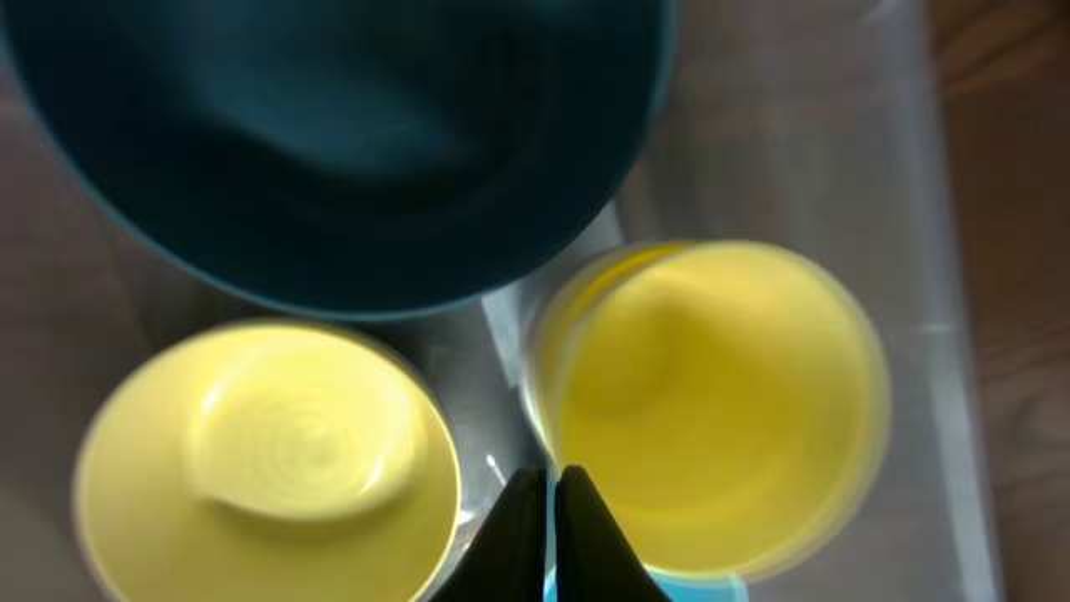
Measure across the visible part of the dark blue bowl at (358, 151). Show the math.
Real size ≈ 14.5 cm
Opposite edges: (69, 159), (632, 159)
Size in the image = 632 − 69 = 563 px
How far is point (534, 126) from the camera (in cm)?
20.7
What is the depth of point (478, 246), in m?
0.18
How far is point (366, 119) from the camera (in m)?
0.21
